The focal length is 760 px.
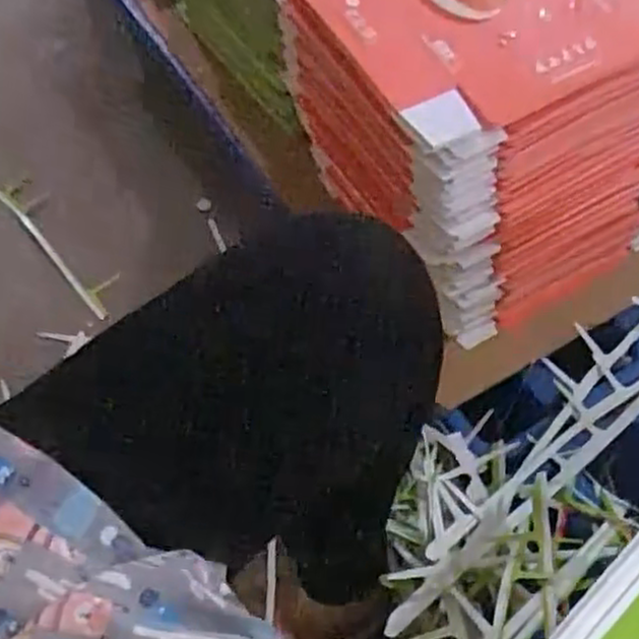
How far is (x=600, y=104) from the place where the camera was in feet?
1.826

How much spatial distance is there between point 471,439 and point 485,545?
124 millimetres

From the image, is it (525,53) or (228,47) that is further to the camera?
(228,47)

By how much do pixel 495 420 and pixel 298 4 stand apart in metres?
0.400

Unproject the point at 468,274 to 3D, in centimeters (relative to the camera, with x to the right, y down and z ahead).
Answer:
(13.4, -3.9, 67.0)

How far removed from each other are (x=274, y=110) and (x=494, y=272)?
447mm

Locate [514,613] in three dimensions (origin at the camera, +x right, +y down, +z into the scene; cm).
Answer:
(14.4, 21.8, 52.5)

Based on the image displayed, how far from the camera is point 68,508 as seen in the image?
1.166ft

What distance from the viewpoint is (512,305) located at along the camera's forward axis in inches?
29.09

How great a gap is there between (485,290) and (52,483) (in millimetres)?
450

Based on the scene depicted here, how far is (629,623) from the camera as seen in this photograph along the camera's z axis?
369mm

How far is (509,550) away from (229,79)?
0.731m

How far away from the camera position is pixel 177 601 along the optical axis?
34.1 centimetres

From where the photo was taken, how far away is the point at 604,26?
583mm

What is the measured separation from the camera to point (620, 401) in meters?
0.679

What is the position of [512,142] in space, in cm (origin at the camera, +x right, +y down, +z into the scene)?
(14.2, -12.7, 55.6)

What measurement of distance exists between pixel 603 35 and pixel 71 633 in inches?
20.84

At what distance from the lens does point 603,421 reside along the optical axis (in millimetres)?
670

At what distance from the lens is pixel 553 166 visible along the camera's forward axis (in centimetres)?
58.8
